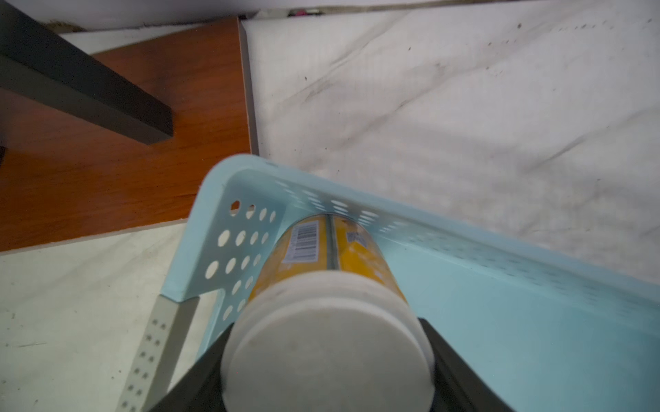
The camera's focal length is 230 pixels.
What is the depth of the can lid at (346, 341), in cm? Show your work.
Physical size: about 5.9 cm
Edge pixels: (228, 341), (427, 341)
Size in pixels = 427 - 228 = 199 px
Depth = focal length * physical size / size in pixels = 230 * 5.9 / 199 = 6.8 cm
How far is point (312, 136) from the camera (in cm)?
18.8
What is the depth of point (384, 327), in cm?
6.5
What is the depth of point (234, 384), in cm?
6.7
